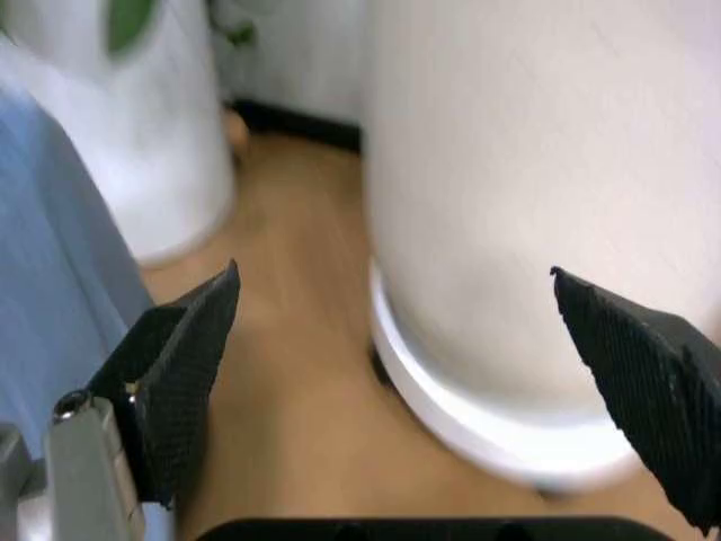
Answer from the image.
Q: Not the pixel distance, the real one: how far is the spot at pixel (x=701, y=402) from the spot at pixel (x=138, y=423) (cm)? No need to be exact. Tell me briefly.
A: Around 11cm, point to point.
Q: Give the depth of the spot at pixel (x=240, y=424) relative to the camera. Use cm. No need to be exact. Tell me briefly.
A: It's roughly 53cm from the lens.
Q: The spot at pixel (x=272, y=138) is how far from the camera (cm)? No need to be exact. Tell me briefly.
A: About 106cm from the camera.
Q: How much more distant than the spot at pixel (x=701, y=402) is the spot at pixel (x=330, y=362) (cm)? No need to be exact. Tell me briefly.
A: The spot at pixel (x=330, y=362) sits 51cm further back.
